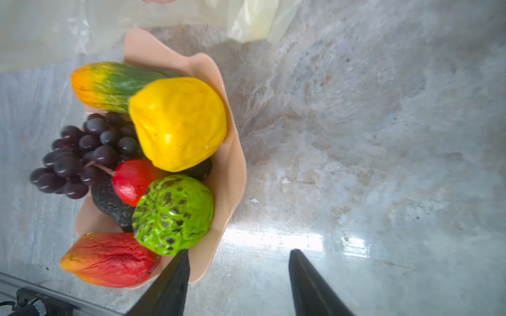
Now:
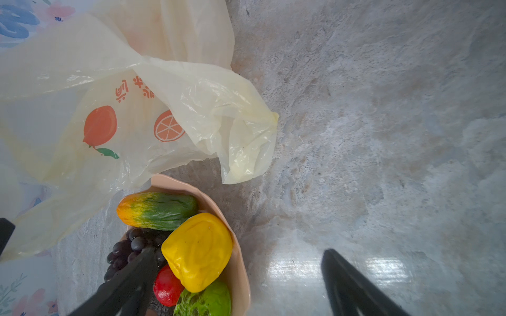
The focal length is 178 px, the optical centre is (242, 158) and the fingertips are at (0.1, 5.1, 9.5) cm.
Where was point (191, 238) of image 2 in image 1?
[175, 87]
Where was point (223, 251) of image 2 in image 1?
[217, 122]
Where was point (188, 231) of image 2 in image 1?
[172, 82]
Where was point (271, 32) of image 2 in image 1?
out of view
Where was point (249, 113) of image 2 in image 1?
out of view
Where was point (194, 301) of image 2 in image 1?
[167, 185]
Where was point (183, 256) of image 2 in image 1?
[161, 100]
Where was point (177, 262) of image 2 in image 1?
[149, 112]
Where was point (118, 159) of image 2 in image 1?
out of view
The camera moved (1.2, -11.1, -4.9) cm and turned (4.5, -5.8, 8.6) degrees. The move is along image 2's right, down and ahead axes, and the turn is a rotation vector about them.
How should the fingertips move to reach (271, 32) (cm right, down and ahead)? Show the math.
Match in image 1: out of view, so can't triangulate
Depth by eye ~ 24.5 cm
Right of the camera ~ 4.0 cm
Down from the camera ~ -16.2 cm
From the fingertips = (right, down, depth) - fingertips = (4.0, -16.2, 24.5) - (0.1, 5.1, 9.5) = (3.9, -21.3, 15.0) cm
Between the fingers? no
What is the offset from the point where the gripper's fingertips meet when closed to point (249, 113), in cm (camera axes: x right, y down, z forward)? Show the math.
Match in image 1: out of view, so can't triangulate
Depth by eye ~ 18.3 cm
Right of the camera ~ 0.7 cm
Down from the camera ~ -4.3 cm
From the fingertips = (right, down, depth) - fingertips = (0.7, -4.3, 18.3) - (0.1, 5.1, 9.5) = (0.6, -9.4, 8.8) cm
Between the fingers? no
